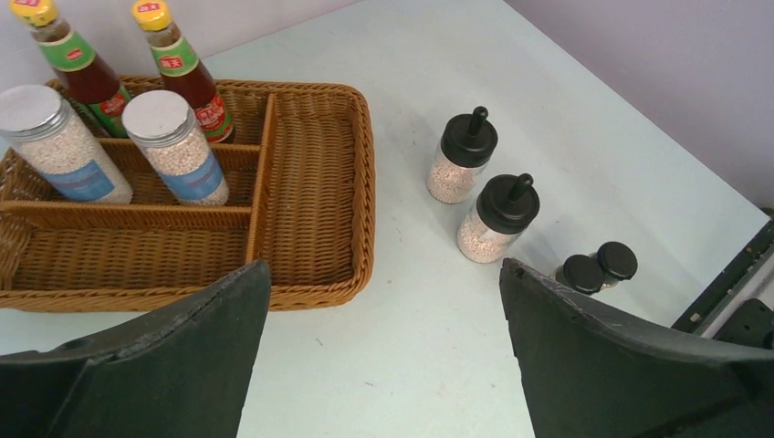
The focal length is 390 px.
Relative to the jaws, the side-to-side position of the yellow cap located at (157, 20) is 212 millimeters left.
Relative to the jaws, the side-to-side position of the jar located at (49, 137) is 302 millimeters left.
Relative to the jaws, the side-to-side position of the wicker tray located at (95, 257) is 326 millimeters left.
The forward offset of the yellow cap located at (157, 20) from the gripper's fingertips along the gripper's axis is 291 millimeters.
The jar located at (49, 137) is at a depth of 348 millimeters.
